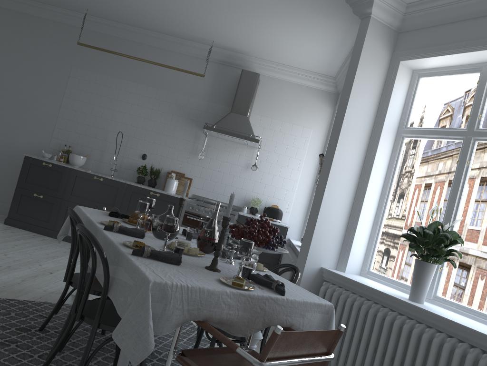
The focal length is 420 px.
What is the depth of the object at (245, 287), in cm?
208.4
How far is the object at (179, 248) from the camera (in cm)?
234.2
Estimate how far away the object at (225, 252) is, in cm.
271.6
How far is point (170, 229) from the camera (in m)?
2.358
